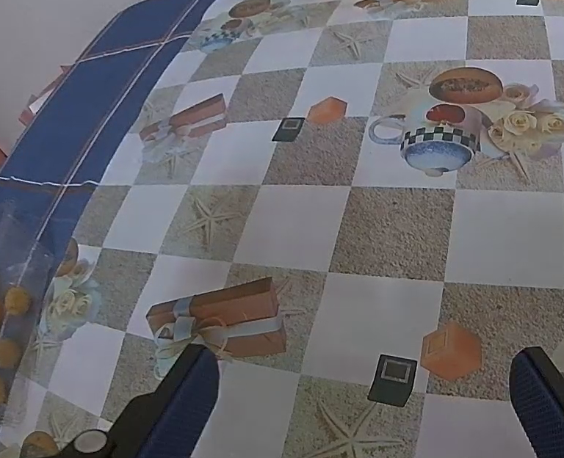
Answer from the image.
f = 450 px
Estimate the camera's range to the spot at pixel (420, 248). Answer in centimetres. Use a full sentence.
The camera sees the spot at pixel (420, 248) at a depth of 24.4 centimetres.
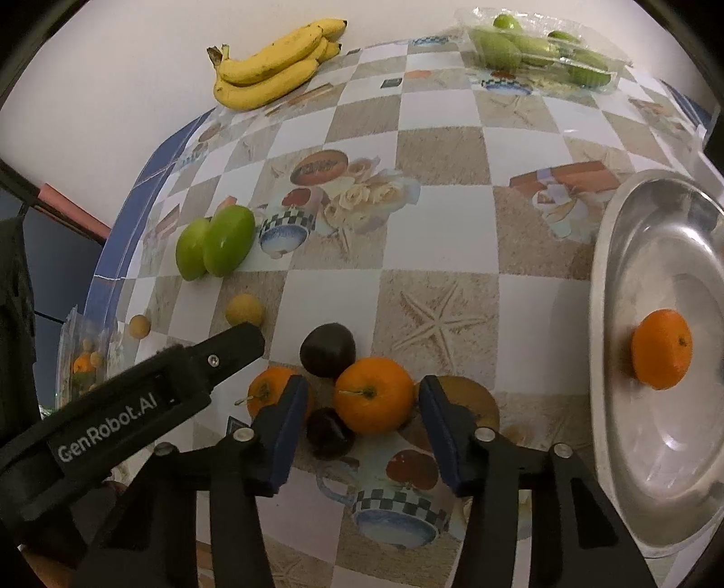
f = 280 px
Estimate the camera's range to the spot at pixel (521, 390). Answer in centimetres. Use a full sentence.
The camera sees the spot at pixel (521, 390) at a depth of 11.7 centimetres.
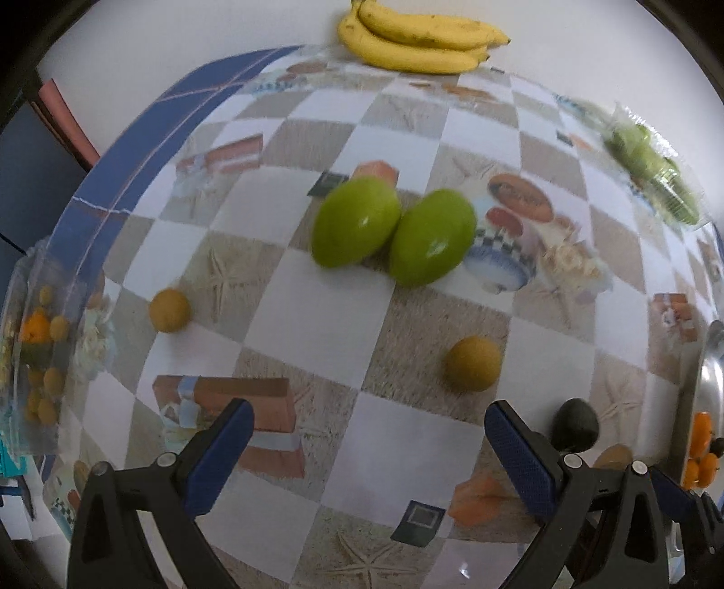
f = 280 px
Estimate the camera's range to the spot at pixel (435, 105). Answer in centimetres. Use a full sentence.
The camera sees the spot at pixel (435, 105) at a depth of 19.4 centimetres.
